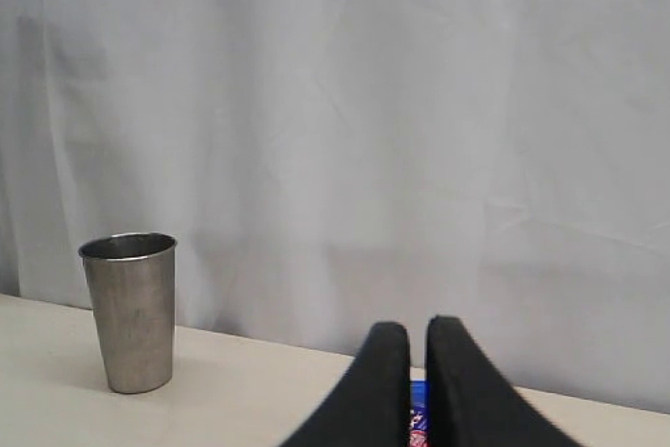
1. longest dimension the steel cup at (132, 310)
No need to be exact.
The maximum extent of the steel cup at (132, 310) is roughly 17cm.
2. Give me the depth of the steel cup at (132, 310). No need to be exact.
The camera sees the steel cup at (132, 310) at a depth of 65cm.
